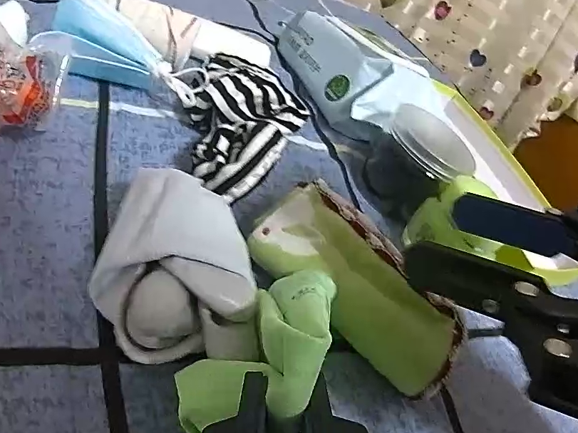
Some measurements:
<question>If the green cloth at (295, 335) is the reference, is the striped garment at (236, 87) closer to the camera or farther away?</question>
<answer>farther</answer>
<question>From the camera's view, does the white towel at (172, 263) sit to the right or to the left of the green cloth at (295, 335)?</question>
<answer>left</answer>
<question>Is the white towel at (172, 263) too wide to fit in the gripper, which opens to 3 centimeters? Answer yes or no.</question>
<answer>yes</answer>
<question>If a person carried the white towel at (172, 263) to the striped garment at (236, 87), would they be moving it farther from the camera or closer to the camera?</question>
<answer>farther</answer>
<question>Compared with the striped garment at (236, 87), is the green cloth at (295, 335) down or up in the picture?</question>
<answer>down</answer>
<question>In the photo, compared with the white towel at (172, 263), is the green cloth at (295, 335) down or up?</question>
<answer>down</answer>
